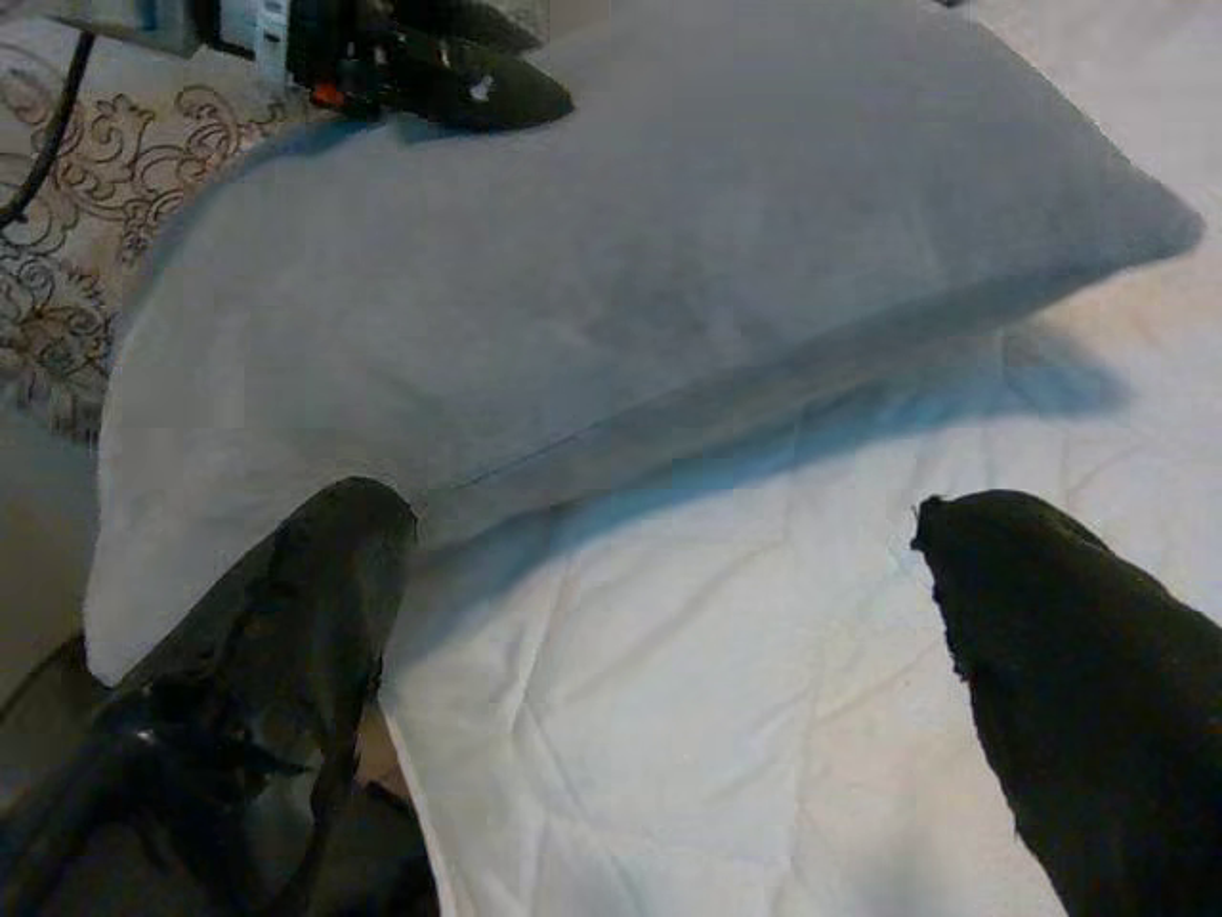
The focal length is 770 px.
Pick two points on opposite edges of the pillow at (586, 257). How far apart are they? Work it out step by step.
True span: about 38.2 cm
Edges: (102, 454), (1038, 74)
Span in pixels = sqrt((1038 - 102)^2 + (454 - 74)^2) = 1010 px
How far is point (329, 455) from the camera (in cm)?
26.2
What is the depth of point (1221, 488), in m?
0.298
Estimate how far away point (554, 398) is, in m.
0.264
